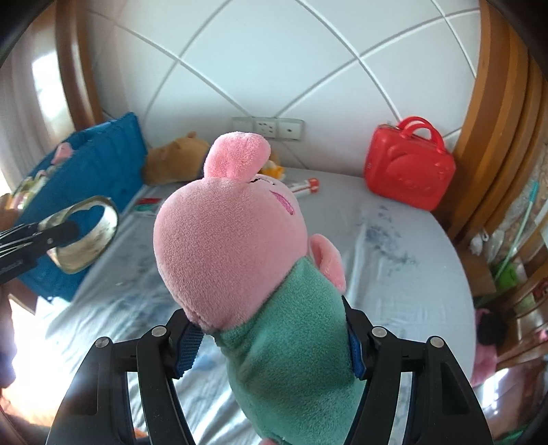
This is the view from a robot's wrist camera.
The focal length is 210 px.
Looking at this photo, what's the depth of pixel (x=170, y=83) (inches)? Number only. 22.8
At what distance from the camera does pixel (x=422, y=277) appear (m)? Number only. 0.458
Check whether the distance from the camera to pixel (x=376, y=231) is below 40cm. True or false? False
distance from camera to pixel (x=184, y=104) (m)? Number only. 0.650
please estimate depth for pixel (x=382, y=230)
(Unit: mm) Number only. 567
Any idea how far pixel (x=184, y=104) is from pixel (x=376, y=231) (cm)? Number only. 80.7
